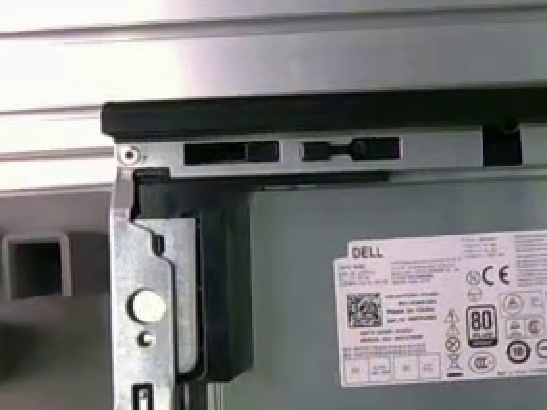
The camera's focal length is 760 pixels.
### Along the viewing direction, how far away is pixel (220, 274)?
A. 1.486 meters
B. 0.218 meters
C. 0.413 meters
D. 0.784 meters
B. 0.218 meters

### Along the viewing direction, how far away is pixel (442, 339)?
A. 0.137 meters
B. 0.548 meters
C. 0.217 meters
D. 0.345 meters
C. 0.217 meters

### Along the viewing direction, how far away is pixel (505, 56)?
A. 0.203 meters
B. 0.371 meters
B. 0.371 meters

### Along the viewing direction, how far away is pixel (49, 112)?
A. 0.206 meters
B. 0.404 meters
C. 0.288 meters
B. 0.404 meters

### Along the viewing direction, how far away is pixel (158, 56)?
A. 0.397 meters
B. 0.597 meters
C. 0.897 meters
A. 0.397 meters

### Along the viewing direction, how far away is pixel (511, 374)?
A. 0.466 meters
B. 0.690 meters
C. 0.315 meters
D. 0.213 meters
D. 0.213 meters

